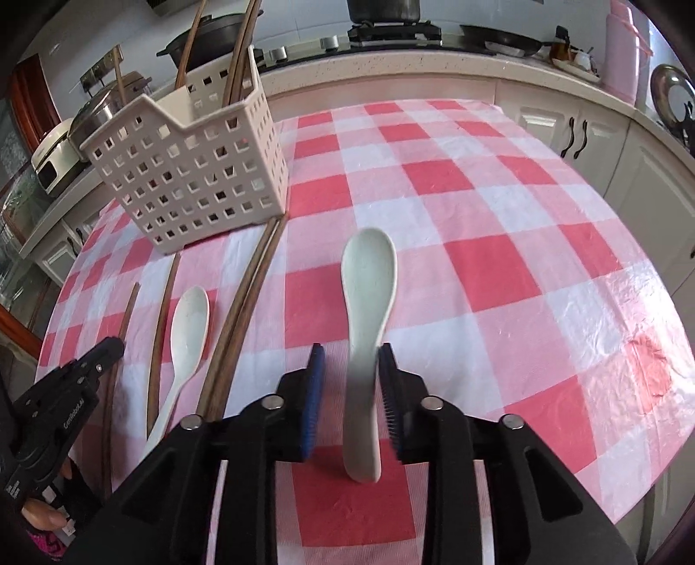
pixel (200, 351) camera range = 15.0 cm
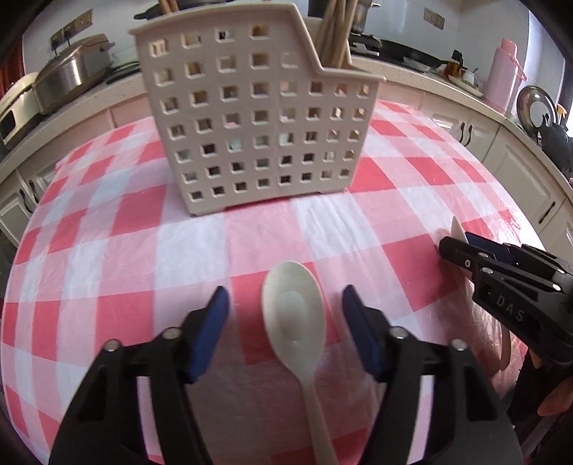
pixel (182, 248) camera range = 15.3 cm
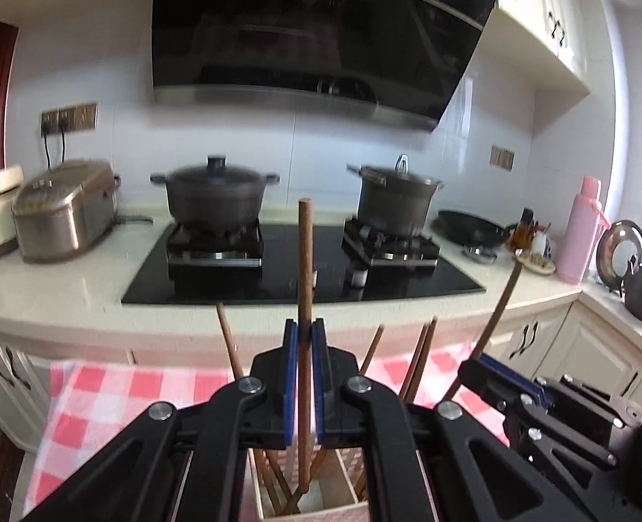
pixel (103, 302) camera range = 41.4 cm
